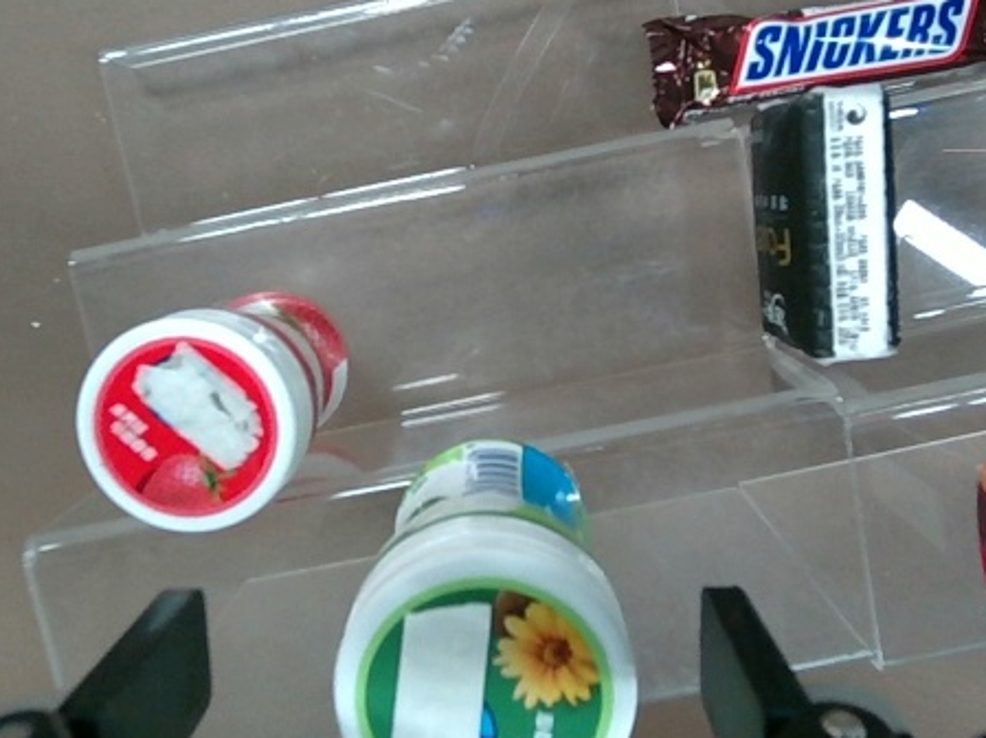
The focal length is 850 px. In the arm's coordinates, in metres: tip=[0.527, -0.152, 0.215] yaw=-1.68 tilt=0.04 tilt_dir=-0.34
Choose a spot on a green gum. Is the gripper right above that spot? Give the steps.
Green gum: at (486, 675)
Spot straight below the gripper: (457, 597)
Error right in the image: about 0.004 m
Error up in the image: about -0.011 m
Image right, in the arm's axes = (cos(yaw), sin(yaw)) = (cos(-1.68), sin(-1.68)) = (-0.109, -0.994)
Image up, in the arm's axes = (-sin(yaw), cos(yaw)) = (0.994, -0.109)
Move = error right * image right + error up * image up = 0.004 * (-0.109, -0.994) + (-0.011) * (0.994, -0.109) = (-0.011, -0.003) m
Target = tip + move = (0.527, -0.152) + (-0.011, -0.003) = (0.516, -0.155) m
Length of the move = sqrt((-0.011)^2 + (-0.003)^2) = 0.011 m
Lined up (within 0.02 m)? 0.011 < 0.02, so yes
